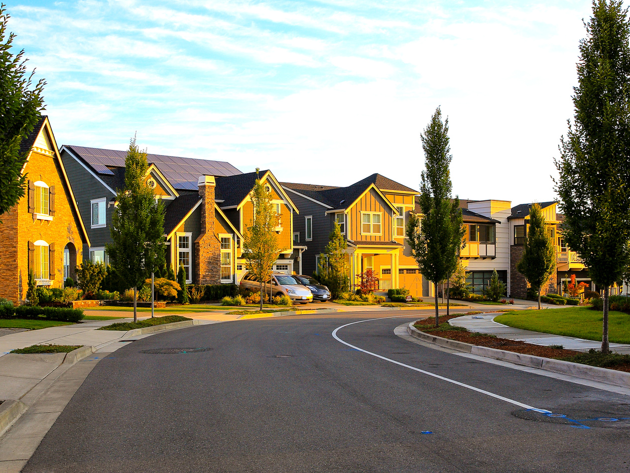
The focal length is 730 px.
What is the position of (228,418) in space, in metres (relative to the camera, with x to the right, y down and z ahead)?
(-1.10, 2.31, 9.41)

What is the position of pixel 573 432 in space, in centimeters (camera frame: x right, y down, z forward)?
(299, 226, 836)

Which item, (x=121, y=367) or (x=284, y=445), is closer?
(x=284, y=445)

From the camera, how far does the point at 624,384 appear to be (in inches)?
476

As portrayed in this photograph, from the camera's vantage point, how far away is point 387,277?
55788 millimetres

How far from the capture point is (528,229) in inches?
1972

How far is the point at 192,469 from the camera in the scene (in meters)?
7.02

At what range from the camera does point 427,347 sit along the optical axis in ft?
64.4

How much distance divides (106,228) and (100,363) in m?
32.6

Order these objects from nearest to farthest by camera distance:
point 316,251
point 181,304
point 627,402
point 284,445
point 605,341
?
1. point 284,445
2. point 627,402
3. point 605,341
4. point 181,304
5. point 316,251

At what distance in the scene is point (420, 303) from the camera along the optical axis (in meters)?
49.9

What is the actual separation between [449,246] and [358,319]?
8340 mm

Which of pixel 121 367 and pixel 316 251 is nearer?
pixel 121 367

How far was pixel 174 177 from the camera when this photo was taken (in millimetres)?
54833

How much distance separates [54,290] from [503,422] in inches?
1127

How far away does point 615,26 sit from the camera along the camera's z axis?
14280mm

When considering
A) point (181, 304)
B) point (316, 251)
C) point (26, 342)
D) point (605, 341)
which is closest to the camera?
point (605, 341)

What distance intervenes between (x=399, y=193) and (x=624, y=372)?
150ft

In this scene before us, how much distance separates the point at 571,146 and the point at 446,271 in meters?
12.0

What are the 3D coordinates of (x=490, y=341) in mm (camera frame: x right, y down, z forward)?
(4614, 2753, 19046)

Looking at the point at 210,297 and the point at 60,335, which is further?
the point at 210,297

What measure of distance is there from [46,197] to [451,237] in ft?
64.5

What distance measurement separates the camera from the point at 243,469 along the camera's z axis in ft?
22.9
